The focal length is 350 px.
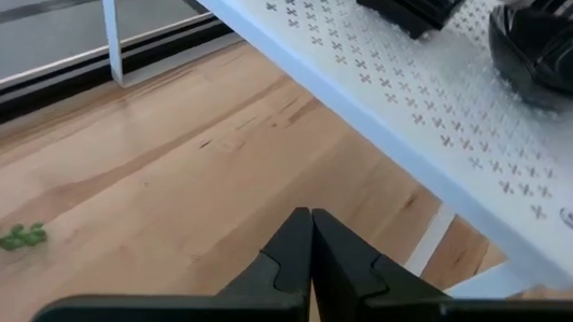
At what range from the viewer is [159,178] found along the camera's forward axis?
27.7 cm

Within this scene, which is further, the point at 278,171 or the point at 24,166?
the point at 278,171

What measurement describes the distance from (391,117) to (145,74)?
0.857ft

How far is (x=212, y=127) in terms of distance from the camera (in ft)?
1.058

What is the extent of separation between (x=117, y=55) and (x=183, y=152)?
99mm

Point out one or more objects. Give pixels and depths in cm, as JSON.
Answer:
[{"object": "glossy rounded dish", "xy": [561, 50], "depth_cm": 17.0}]

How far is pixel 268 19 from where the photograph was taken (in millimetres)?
176

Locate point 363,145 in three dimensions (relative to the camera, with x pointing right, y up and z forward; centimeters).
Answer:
(8.0, 1.6, 36.6)

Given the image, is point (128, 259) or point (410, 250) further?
point (410, 250)

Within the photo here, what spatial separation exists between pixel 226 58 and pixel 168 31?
65mm

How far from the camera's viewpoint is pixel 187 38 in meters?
0.368

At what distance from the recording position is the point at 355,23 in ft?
0.657

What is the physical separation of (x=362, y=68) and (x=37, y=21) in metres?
1.749

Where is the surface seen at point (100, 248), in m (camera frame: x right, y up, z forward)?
(-0.126, -0.059, 0.233)

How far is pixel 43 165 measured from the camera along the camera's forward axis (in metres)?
0.255

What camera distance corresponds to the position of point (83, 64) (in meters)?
0.303

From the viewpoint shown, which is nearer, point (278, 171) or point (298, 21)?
point (298, 21)

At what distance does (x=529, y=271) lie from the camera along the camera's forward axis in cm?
14.2
